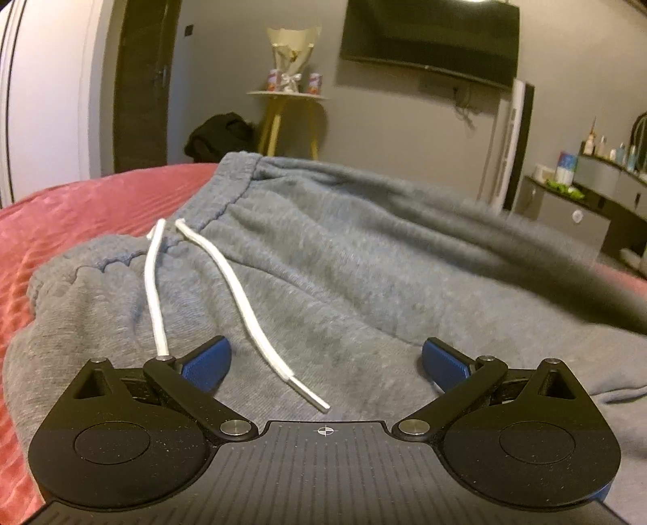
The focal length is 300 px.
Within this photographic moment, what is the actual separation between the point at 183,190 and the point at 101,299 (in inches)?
12.50

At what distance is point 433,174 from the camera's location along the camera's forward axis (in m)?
1.72

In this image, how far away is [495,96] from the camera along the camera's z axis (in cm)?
135.5

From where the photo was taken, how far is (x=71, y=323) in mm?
118

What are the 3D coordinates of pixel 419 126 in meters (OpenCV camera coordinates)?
(0.581, -0.850, 1.633)

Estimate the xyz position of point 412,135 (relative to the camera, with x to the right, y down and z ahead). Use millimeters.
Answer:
(543, -803, 1674)

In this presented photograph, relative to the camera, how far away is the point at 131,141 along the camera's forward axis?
2.35 meters

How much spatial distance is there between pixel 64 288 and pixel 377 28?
194.8 centimetres

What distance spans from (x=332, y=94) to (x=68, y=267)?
6.421 ft

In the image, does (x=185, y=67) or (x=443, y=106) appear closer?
(x=443, y=106)

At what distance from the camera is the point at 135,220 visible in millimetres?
311

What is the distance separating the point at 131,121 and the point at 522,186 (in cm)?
318.1

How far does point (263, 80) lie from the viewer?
72.51 inches

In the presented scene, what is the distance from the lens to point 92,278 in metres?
0.15

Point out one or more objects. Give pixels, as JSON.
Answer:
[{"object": "waistband", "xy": [227, 194]}]

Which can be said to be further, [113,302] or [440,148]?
[440,148]

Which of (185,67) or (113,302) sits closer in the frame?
(113,302)

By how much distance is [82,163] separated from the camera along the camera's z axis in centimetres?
108.2
